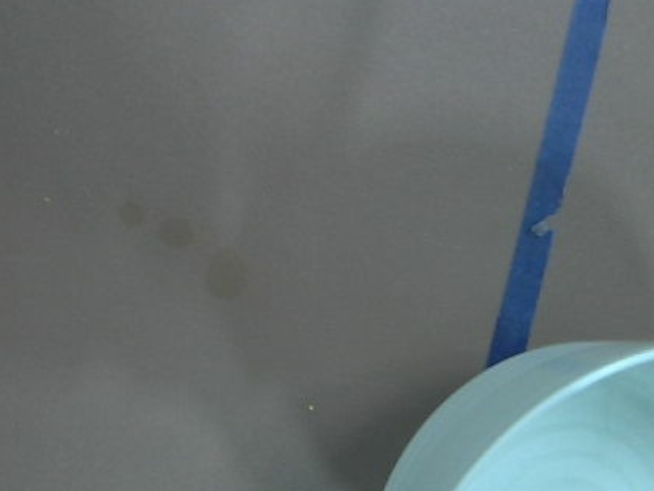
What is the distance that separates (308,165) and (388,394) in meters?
0.06

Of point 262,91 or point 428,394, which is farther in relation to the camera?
point 428,394

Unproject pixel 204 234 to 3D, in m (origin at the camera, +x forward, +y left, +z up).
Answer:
(0.176, 0.030, 0.003)

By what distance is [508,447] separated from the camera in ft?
0.60

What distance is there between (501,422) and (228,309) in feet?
0.23

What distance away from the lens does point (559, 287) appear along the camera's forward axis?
192 mm

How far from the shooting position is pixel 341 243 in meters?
0.18

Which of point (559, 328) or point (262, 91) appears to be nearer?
point (262, 91)

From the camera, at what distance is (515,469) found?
18.5 cm

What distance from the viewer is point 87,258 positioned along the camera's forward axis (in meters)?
0.17

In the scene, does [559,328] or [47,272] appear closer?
[47,272]

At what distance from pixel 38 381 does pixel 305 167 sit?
0.274 feet

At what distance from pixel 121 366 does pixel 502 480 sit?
0.325ft

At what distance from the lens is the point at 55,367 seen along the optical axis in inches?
7.03

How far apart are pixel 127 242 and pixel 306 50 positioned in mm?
62

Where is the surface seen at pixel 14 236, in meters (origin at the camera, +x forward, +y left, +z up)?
(0.171, 0.073, 0.002)

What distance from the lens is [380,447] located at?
7.68 inches

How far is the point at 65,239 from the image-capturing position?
0.565 ft

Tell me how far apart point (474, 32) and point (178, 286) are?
0.10 m

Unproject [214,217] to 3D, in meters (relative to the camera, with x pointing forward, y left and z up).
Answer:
(0.176, 0.027, 0.007)

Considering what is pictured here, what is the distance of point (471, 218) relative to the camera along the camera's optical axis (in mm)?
184
